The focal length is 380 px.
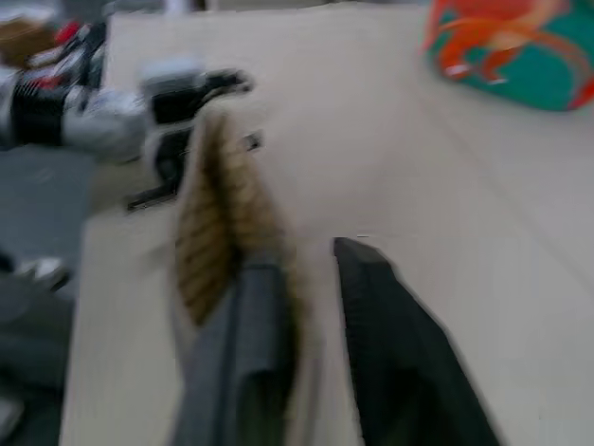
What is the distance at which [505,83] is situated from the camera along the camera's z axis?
1.709 feet

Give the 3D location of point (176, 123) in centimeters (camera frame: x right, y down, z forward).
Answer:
(-9.3, -7.7, 28.7)

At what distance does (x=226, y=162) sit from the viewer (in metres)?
0.203

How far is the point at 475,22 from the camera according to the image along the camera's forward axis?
504 millimetres

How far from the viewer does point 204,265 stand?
0.674ft

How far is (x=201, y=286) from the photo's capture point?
20.7 cm

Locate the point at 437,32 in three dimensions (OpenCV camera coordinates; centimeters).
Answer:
(20.3, -27.5, 53.8)

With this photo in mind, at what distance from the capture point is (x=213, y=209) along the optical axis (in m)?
0.208

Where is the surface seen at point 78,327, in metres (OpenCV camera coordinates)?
(-0.157, 0.075, 0.264)

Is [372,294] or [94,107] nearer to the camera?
[372,294]

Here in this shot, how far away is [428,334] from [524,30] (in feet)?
1.849

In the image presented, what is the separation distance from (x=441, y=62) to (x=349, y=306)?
0.558 metres

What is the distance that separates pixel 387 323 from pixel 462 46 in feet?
1.862

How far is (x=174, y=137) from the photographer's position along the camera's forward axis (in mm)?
294

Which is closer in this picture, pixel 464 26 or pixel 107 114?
pixel 107 114

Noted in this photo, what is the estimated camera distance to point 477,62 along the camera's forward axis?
520 millimetres

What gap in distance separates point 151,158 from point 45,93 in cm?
12.5

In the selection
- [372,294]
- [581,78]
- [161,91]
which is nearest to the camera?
[372,294]

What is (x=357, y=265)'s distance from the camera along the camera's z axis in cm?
8.0

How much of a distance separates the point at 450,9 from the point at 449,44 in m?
0.046

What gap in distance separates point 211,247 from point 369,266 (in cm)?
14.4

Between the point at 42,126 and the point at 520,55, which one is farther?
the point at 520,55

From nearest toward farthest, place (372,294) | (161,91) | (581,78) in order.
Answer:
(372,294)
(161,91)
(581,78)
